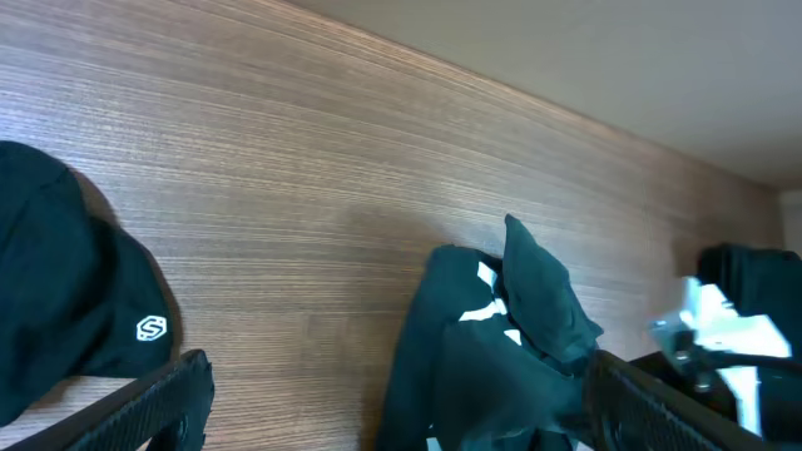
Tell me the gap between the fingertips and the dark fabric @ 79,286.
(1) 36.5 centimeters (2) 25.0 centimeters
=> 2
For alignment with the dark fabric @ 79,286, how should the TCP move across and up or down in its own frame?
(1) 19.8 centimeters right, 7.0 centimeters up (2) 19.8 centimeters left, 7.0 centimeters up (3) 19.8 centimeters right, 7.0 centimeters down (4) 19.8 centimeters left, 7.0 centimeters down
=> 4
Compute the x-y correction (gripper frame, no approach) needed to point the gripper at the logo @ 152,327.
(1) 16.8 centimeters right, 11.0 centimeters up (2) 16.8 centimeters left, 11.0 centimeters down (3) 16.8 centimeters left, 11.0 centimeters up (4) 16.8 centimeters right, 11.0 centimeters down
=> 2
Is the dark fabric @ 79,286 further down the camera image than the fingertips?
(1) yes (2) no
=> 2
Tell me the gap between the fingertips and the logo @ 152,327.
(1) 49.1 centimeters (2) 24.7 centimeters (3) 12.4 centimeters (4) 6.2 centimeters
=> 2
